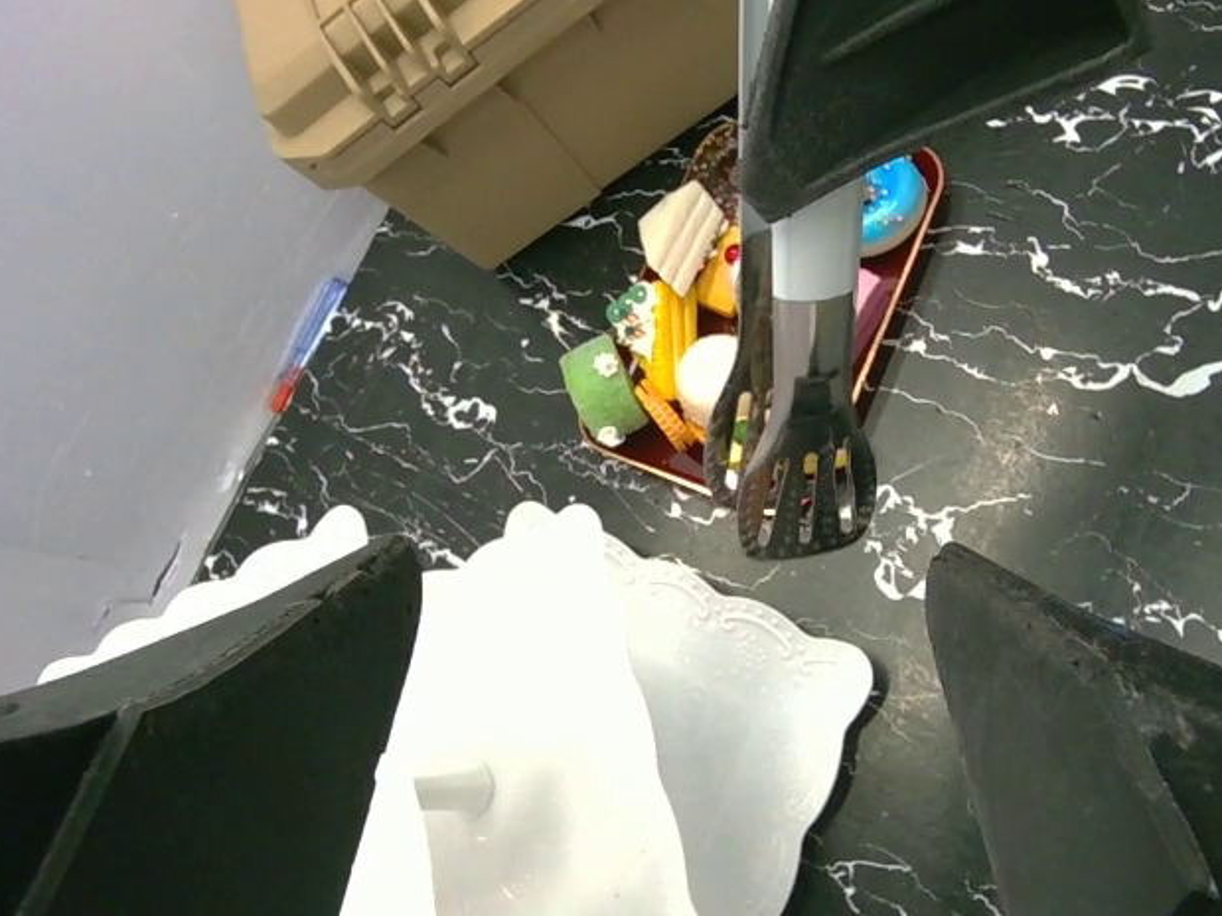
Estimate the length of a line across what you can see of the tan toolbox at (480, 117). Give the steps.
Real span ≈ 27.2 cm
Edge pixels: (263, 117), (699, 117)
Apparent span = 699 − 263 = 436 px
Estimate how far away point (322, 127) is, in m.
0.459
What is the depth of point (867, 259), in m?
0.505
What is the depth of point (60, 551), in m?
0.611
